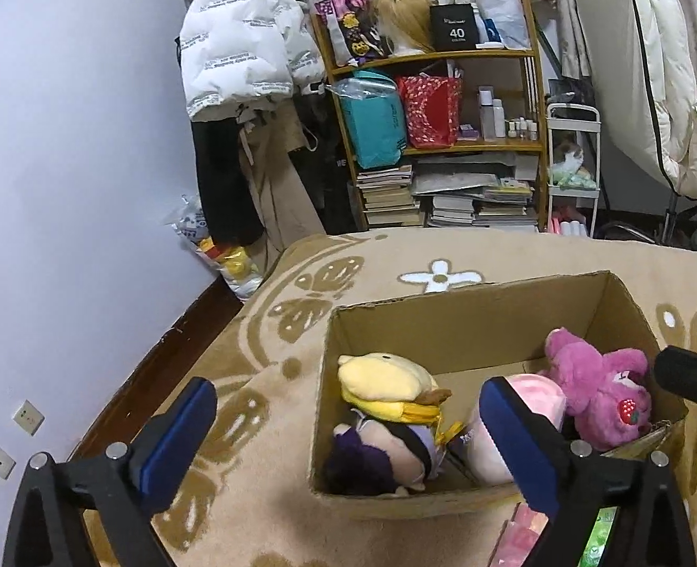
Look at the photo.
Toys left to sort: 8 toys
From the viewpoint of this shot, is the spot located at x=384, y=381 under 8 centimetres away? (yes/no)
No.
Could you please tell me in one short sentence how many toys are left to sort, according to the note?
There are 8 toys left to sort.
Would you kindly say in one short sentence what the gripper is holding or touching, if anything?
The grippers do not appear to be holding anything.
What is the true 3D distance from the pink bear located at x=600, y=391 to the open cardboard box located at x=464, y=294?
Approx. 12.8 centimetres.
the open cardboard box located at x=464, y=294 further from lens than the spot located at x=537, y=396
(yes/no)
Yes.
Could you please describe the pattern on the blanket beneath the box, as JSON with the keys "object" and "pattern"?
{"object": "blanket", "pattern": "brown and white floral shapes on beige"}
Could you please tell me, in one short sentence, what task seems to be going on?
The robot seems to be sorting soft toys into or out of a cardboard box.
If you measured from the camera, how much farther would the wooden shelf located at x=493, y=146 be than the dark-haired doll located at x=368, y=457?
Approx. 74.4 centimetres.
